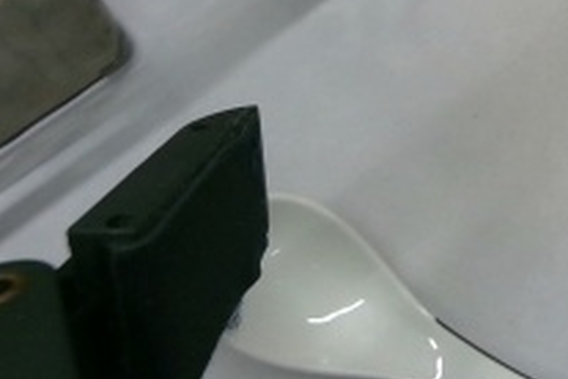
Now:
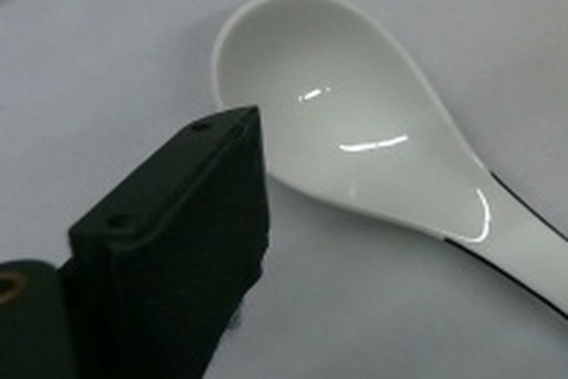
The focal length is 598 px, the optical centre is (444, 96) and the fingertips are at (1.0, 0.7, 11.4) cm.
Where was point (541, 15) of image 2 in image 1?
[462, 170]
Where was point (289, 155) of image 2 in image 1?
[265, 332]
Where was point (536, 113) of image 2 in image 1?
[468, 258]
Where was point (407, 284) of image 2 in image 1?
out of view
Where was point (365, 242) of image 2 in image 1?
out of view
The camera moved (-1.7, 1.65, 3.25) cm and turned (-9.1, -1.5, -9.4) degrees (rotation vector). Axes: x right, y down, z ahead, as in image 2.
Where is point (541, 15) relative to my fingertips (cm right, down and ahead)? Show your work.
In image 1: (462, 170)
Lens distortion: small
With the camera's turn undone = (462, 170) rotated by (9.1, 1.5, 9.4) degrees = (473, 78)
Disparity in x = 473 - 541 = -68 px
Pixels from centre = 473 - 444 = 29 px
Depth = (focal length * move right - pixels from centre * move ahead) / disparity = (598 * (-1.7) - 29 * 3.25) / (-68) = (-1016.6 - 94.25) / (-68) = -1110.85 / (-68) = 16.3 cm
Right of the camera = (x - centre x) * depth / focal length = (541 - 444) * 16.3 / 598 = 2.6 cm
Down from the camera = (y - centre y) * depth / focal length = (15 - 96) * 16.3 / 598 = -2.2 cm
Offset = (right, down, depth) - fingertips = (2.6, -2.2, 16.3) - (1.0, 0.7, 11.4) = (1.6, -2.9, 4.9) cm
Between the fingers? no
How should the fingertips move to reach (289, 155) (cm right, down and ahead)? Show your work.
In image 1: (265, 332)
Lens distortion: small
With the camera's turn undone = (265, 332) rotated by (9.1, 1.5, 9.4) degrees = (263, 198)
Disparity in y = 198 - 155 = 43 px
Pixels from centre = 198 - 96 = 102 px
Depth = (focal length * move down - pixels from centre * move ahead) / disparity = (598 * 1.65 - 102 * 3.25) / 43 = (986.7 - 331.5) / 43 = 655.2 / 43 = 15.2 cm
Right of the camera = (x - centre x) * depth / focal length = (289 - 444) * 15.2 / 598 = -3.9 cm
Down from the camera = (y - centre y) * depth / focal length = (155 - 96) * 15.2 / 598 = 1.5 cm
Offset = (right, down, depth) - fingertips = (-3.9, 1.5, 15.2) - (1.0, 0.7, 11.4) = (-4.9, 0.8, 3.8) cm
Between the fingers? no
